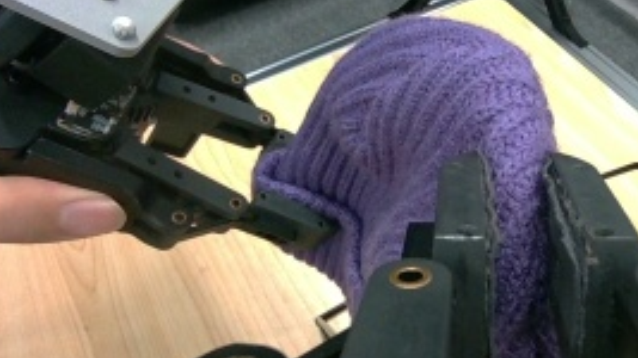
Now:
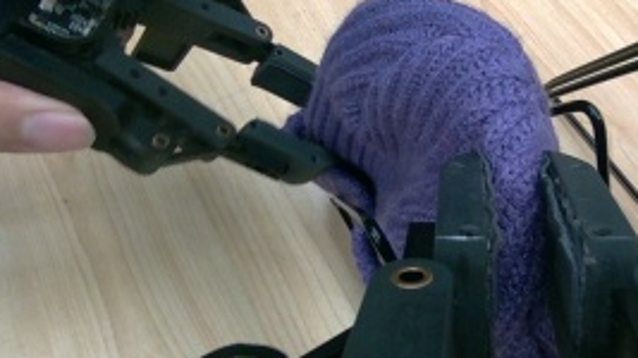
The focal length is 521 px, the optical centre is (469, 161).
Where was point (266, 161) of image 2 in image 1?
moved
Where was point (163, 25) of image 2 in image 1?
moved
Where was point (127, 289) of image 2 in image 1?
out of view
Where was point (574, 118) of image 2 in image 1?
hidden
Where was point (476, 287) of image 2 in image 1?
on the gripper
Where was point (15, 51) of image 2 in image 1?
moved
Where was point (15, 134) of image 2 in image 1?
moved
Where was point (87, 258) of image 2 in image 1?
out of view
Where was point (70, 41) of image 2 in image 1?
moved
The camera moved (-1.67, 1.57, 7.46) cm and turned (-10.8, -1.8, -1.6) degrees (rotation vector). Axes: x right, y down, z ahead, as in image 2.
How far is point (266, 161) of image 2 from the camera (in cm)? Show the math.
In image 1: it moved, so can't triangulate
Depth by eye ≈ 20.2 cm
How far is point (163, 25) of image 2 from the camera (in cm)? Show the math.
In image 1: it moved, so can't triangulate
Depth by eye ≈ 20.5 cm
